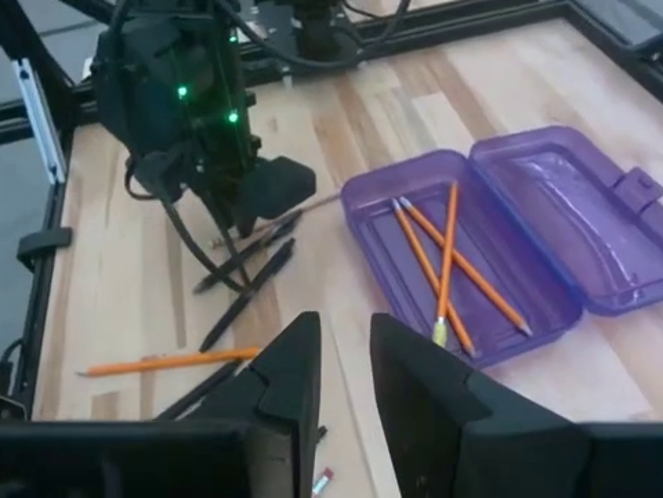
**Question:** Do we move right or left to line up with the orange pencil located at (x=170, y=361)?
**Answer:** left

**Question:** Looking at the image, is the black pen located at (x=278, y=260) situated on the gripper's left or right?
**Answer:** left

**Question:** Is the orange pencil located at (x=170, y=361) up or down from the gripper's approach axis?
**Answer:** down

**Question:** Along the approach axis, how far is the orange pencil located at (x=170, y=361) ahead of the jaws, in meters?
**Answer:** 0.247

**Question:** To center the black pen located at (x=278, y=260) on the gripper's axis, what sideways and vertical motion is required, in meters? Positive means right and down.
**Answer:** (-0.035, 0.111)

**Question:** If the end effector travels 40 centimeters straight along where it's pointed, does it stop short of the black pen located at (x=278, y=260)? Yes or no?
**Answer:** No

